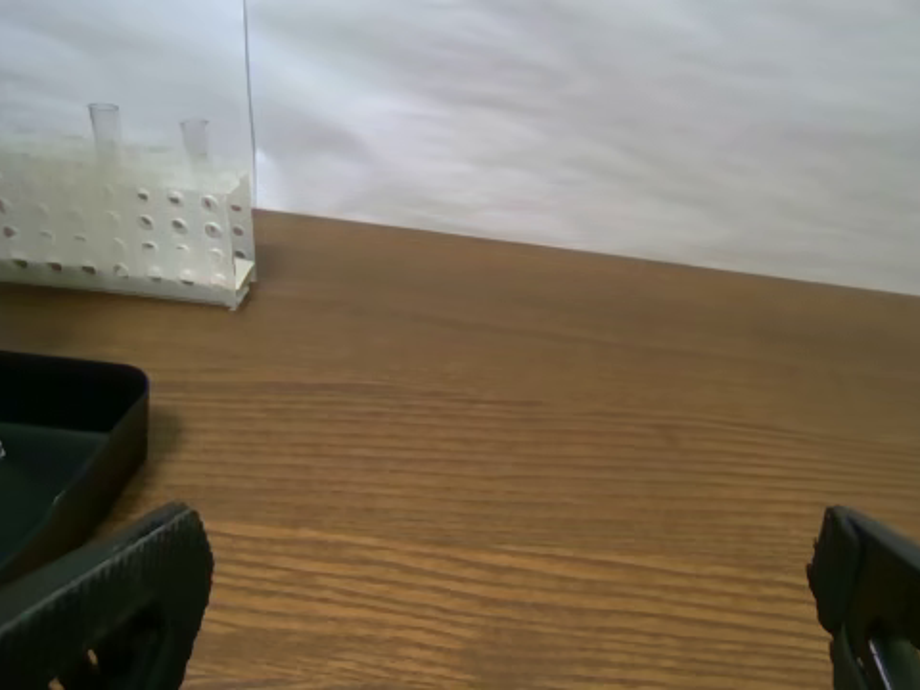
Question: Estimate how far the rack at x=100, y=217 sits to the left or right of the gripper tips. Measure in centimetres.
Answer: 29.2 to the left

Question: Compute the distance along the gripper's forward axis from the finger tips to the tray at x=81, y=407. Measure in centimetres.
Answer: 16.7

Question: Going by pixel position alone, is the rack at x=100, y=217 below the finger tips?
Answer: no

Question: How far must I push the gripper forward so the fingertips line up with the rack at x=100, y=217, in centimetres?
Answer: 30.5

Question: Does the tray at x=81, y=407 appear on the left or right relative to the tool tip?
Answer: left

